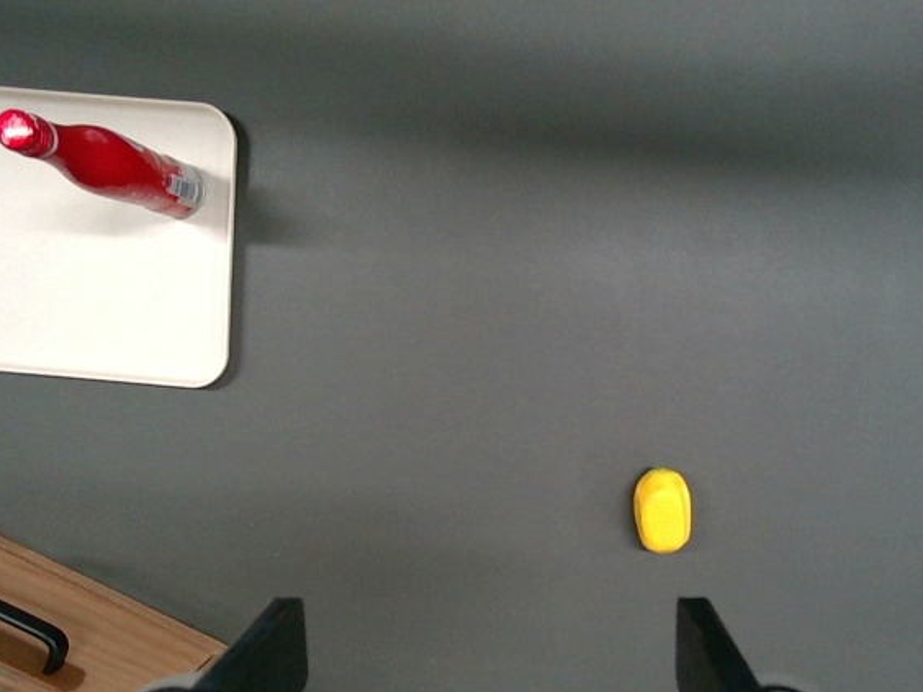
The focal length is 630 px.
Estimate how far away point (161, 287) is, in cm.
60.2
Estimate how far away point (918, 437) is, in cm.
59.6
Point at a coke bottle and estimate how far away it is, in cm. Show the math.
Location: (99, 161)
Endpoints: (86, 189), (112, 131)
Span in pixels = √((112 - 86)² + (189 - 131)²) = 64 px
Actual span ≈ 4.9 cm
Distance from the camera = focal length · actual span / span in pixels = 630 · 4.9 / 64 = 48.2 cm
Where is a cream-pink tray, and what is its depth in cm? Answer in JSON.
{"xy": [90, 295], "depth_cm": 60.5}
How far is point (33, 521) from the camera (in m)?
0.626
